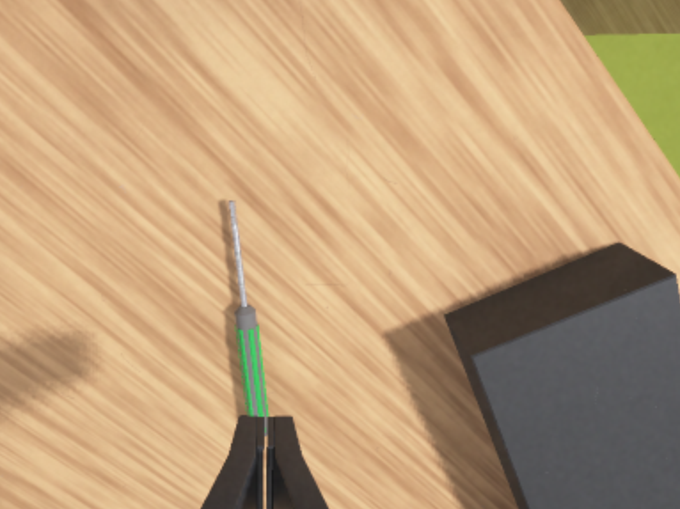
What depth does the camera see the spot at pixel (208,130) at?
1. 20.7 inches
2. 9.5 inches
2
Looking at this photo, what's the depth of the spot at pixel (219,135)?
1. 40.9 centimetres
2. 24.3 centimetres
2
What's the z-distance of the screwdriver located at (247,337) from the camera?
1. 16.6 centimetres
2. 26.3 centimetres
2
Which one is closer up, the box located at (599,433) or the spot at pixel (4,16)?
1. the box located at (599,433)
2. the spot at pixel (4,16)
2
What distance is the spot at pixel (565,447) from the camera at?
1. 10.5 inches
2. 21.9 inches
1
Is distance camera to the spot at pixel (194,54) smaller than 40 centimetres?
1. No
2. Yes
2
